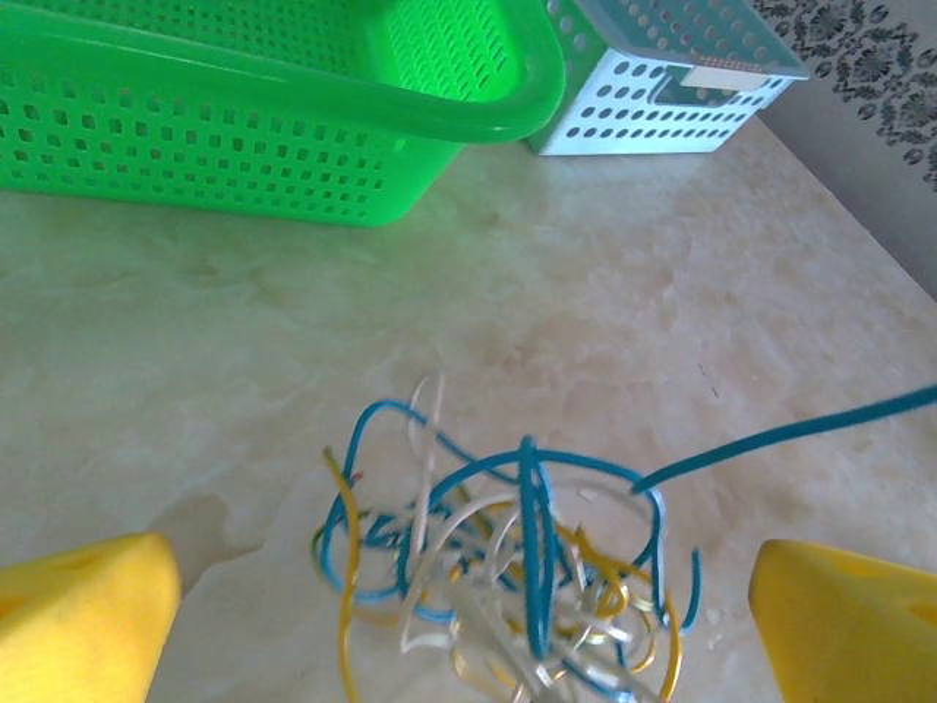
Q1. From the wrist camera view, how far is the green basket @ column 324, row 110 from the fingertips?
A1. 13.6 centimetres

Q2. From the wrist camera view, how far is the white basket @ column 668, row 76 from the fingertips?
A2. 32.6 centimetres

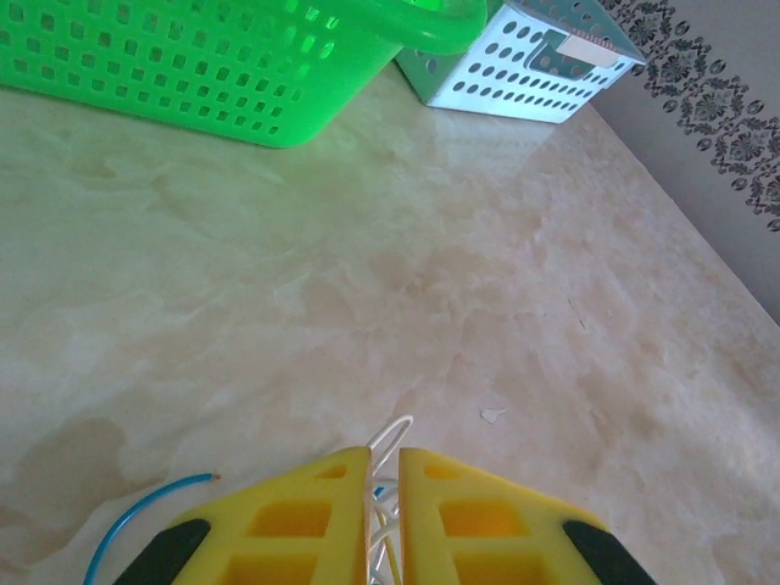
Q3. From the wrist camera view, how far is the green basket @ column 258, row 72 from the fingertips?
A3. 14.6 centimetres

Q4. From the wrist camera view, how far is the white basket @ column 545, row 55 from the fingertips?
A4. 31.8 centimetres

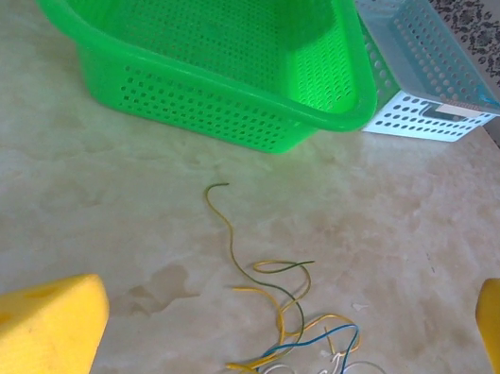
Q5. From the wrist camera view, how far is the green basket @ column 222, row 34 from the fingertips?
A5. 38.4 centimetres

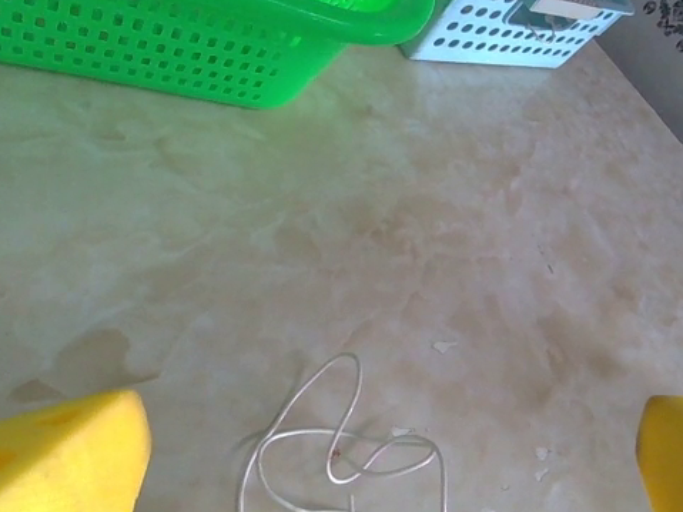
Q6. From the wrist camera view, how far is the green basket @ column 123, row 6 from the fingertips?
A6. 18.9 centimetres

